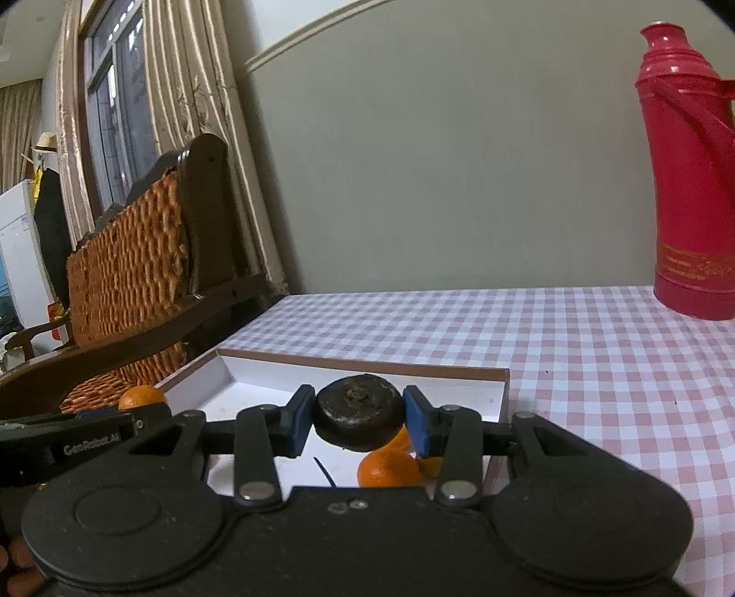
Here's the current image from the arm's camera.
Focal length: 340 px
Query: What's the distance from my viewpoint to the surface at (118, 152)? Reply in plain English.
Result: The distance from the camera to the surface at (118, 152) comes out to 1.461 m.
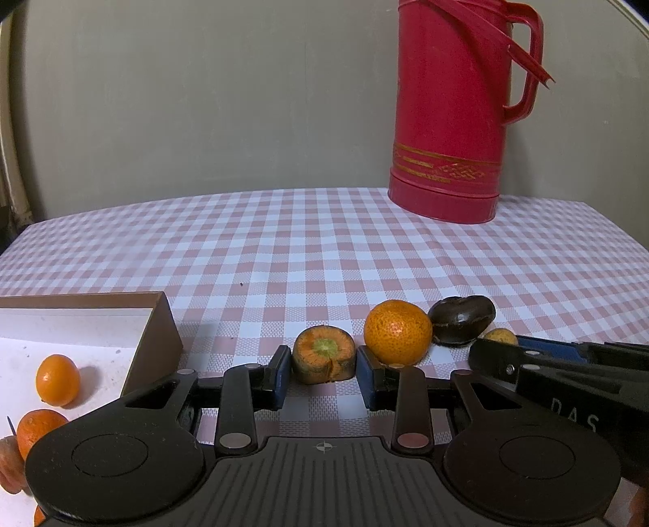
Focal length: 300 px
Query: What's the distance from my viewpoint to the surface at (498, 214)? Reply in plain English.
Result: The distance from the camera to the surface at (498, 214) comes out to 0.355 m.
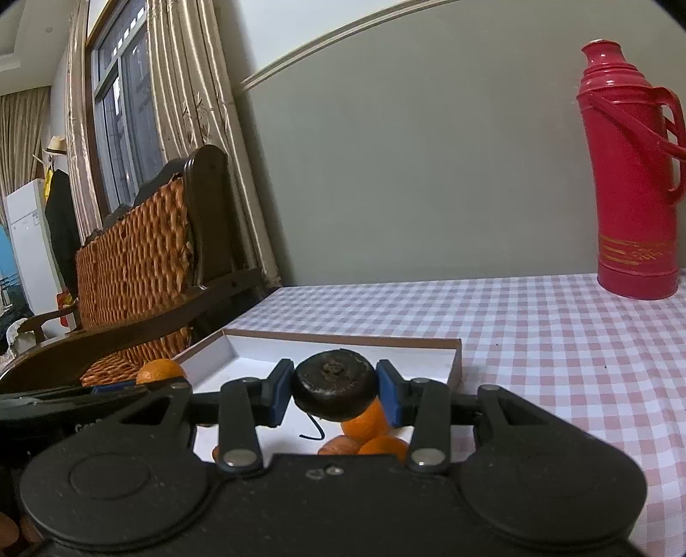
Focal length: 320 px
Query: What's the distance from my viewpoint to the surface at (256, 209)? Reply in plain English.
Result: The distance from the camera to the surface at (256, 209) comes out to 0.745 m.
